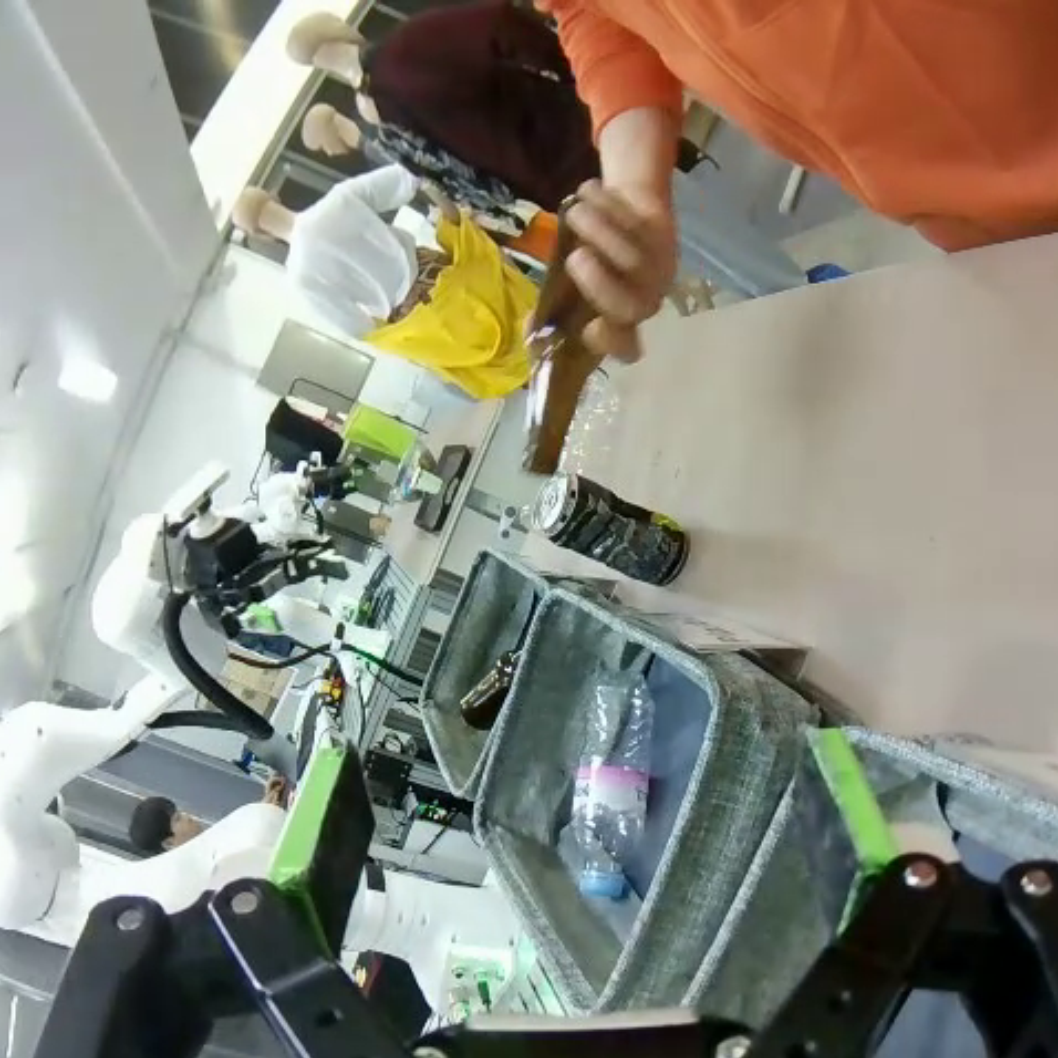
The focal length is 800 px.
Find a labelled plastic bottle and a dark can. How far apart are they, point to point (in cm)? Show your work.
Labelled plastic bottle: at (614, 773), depth ≈ 56.7 cm
Dark can: at (581, 514), depth ≈ 63.7 cm
Difference in the image plane ≈ 19.2 cm
Depth difference = 63.7 - 56.7 = 7.0 cm
Straight-line distance = sqrt(difference in the image plane^2 + depth difference^2) = sqrt(19.2^2 + 7.0^2) = 20.4 cm
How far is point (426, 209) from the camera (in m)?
2.517
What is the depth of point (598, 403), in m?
1.055
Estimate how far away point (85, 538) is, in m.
4.450
